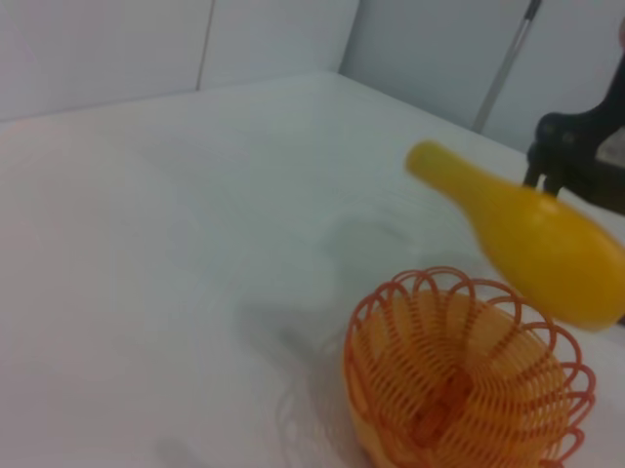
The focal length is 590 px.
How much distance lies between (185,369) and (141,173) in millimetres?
225

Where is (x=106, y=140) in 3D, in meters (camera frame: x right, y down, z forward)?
(-0.173, -0.084, 0.522)

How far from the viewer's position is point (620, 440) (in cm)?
36.2

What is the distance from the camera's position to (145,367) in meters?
0.308

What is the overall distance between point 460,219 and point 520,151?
0.369m

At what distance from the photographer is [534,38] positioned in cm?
84.0

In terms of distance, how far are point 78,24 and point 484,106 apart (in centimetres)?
60.4

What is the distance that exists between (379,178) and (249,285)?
0.273m

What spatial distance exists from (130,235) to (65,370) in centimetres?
13.3

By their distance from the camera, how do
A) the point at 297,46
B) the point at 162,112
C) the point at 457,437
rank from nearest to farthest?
the point at 457,437 < the point at 162,112 < the point at 297,46

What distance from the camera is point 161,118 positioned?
0.603 meters

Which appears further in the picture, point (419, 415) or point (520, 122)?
point (520, 122)

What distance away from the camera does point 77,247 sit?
1.245 feet

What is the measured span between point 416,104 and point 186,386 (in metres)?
0.748

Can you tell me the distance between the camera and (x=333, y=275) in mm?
434

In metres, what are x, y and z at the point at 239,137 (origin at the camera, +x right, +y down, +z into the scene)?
(-0.068, -0.103, 0.616)

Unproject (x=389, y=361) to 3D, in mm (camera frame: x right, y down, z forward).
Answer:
(47, 71, 340)

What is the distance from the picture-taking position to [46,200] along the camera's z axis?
41.7 cm

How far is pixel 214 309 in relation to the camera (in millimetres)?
363

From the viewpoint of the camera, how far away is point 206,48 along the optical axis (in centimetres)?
67.2

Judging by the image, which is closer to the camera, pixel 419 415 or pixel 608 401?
pixel 419 415

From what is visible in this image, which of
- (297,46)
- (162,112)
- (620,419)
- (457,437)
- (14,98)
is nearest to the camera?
(457,437)

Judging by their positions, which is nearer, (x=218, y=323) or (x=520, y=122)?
(x=218, y=323)
